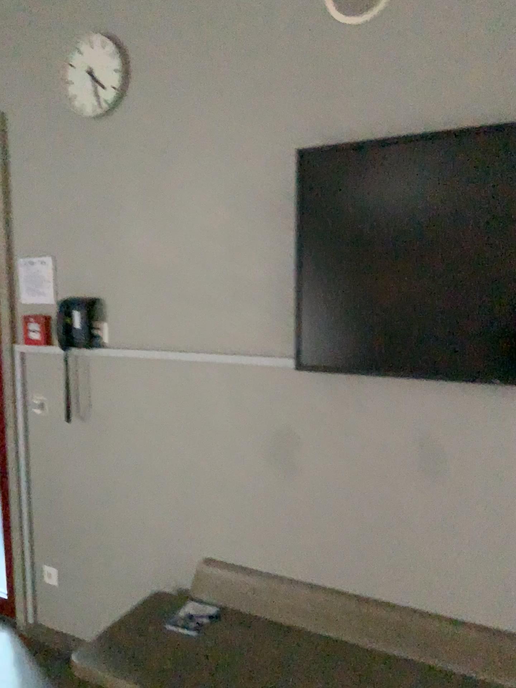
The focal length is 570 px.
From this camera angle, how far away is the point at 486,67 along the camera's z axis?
1.66 meters

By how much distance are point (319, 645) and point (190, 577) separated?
61 centimetres

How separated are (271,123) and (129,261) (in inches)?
31.4

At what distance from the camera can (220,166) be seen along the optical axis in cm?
211

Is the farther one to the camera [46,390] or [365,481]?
[46,390]

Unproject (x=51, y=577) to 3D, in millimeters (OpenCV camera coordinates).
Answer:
(-977, 1146, 2719)

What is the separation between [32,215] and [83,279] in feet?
1.37

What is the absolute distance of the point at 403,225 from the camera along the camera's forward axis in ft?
5.69

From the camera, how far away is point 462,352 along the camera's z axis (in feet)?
5.51

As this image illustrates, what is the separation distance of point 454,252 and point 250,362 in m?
0.82

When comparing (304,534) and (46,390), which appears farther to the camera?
(46,390)

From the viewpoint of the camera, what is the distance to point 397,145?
5.71 ft

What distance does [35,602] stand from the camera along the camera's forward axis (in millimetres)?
2775

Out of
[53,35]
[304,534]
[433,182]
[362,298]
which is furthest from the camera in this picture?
[53,35]

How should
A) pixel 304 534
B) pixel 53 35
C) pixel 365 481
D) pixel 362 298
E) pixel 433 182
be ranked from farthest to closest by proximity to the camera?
pixel 53 35 → pixel 304 534 → pixel 365 481 → pixel 362 298 → pixel 433 182

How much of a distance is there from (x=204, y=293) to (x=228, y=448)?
1.98 feet

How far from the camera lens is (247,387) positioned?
7.00 feet

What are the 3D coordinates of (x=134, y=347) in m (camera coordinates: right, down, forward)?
(-0.51, 0.04, 2.36)

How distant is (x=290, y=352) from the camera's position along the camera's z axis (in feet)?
6.63

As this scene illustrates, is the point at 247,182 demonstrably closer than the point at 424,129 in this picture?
No

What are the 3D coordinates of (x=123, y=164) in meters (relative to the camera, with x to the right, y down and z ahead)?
(-0.54, -0.70, 2.31)

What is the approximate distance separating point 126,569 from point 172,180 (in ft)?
5.42

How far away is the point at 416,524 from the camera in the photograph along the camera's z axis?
1870 millimetres
